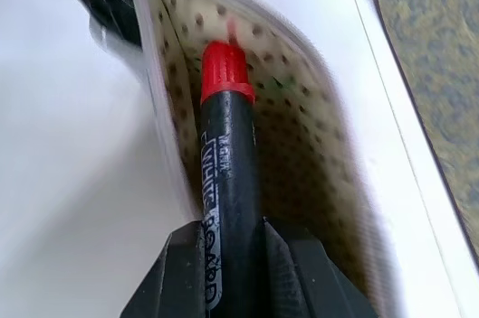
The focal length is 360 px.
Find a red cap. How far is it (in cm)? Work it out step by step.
Position in the image: (224, 59)
Edges: (202, 72), (246, 72)
Apparent size = 246 - 202 = 44 px
True size: about 1.4 cm
Distance from the camera = focal length * true size / apparent size = 360 * 1.4 / 44 = 11.5 cm
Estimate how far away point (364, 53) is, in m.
0.32
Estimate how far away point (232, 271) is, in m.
0.09
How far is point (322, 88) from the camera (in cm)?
11.4
